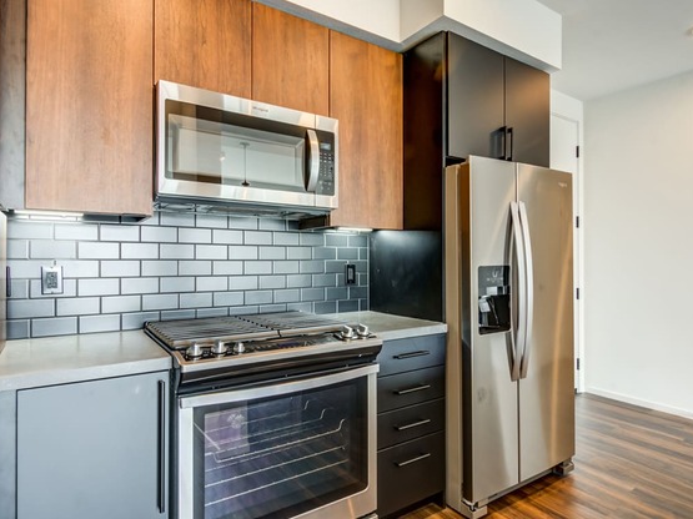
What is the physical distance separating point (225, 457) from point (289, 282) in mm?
1068

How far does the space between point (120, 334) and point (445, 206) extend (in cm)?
163

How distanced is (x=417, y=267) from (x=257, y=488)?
1341 mm

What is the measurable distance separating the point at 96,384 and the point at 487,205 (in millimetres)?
1797

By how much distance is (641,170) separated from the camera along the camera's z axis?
11.8 feet

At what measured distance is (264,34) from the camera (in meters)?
2.01

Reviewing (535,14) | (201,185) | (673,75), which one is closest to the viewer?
(201,185)

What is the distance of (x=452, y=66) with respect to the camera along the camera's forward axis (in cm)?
227

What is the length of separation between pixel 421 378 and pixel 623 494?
128 cm

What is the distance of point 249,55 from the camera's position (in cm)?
197

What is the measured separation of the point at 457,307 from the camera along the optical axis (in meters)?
2.16

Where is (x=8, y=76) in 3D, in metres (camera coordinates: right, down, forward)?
(-1.13, -0.61, 1.49)

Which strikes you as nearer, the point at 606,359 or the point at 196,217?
the point at 196,217

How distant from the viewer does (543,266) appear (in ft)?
7.75

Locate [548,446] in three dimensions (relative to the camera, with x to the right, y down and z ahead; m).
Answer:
(1.13, 1.04, 2.36)

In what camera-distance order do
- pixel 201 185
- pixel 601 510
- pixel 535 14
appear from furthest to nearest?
pixel 535 14 > pixel 601 510 > pixel 201 185

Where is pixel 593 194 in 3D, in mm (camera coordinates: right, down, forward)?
(2304, -611, 3922)

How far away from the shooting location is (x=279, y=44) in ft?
6.72

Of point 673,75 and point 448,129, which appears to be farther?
point 673,75

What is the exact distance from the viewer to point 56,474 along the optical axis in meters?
1.33

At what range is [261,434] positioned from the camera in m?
1.64

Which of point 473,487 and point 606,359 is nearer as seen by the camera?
point 473,487

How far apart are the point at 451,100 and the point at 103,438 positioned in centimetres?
211
